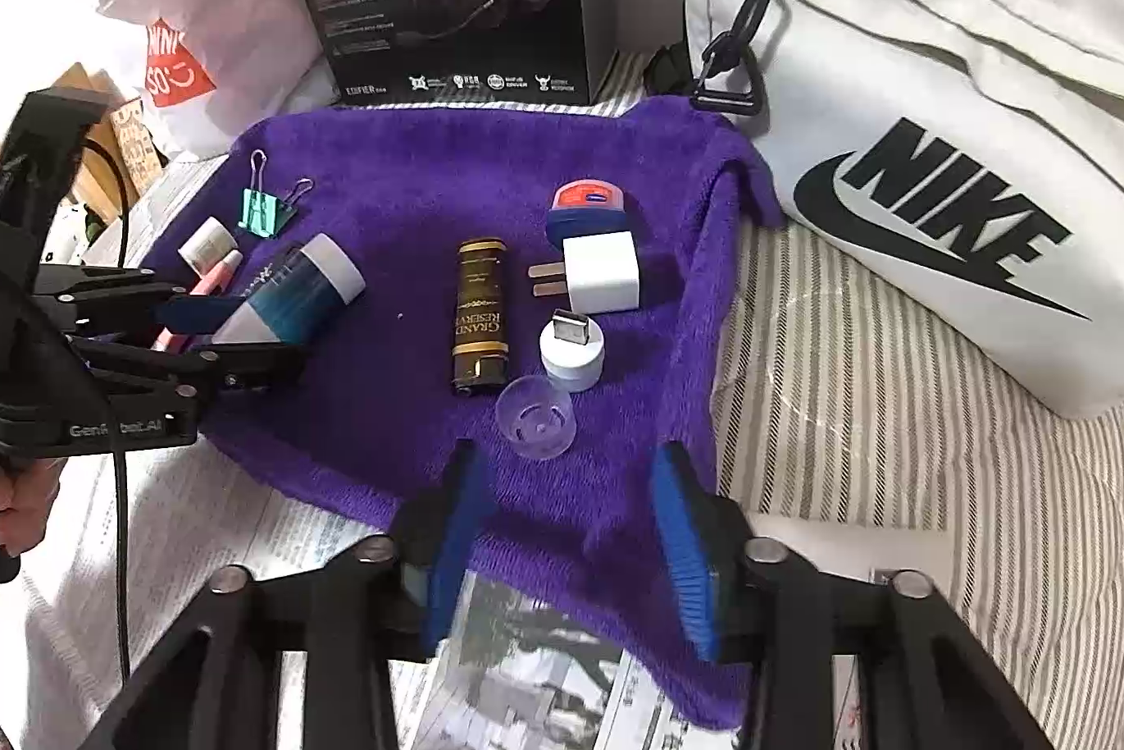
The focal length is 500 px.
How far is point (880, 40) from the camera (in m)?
0.143
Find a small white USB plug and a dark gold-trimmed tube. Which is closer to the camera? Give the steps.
Small white USB plug: pixel (571, 345), depth: about 17.9 cm
Dark gold-trimmed tube: pixel (481, 316), depth: about 20.6 cm
Comparison: 17.9 < 20.6
Closer: small white USB plug
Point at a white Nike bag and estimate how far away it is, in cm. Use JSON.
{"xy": [953, 112], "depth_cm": 13.2}
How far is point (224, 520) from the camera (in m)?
0.177
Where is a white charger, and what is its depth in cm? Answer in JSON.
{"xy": [601, 271], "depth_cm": 19.4}
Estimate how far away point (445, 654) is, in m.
0.145
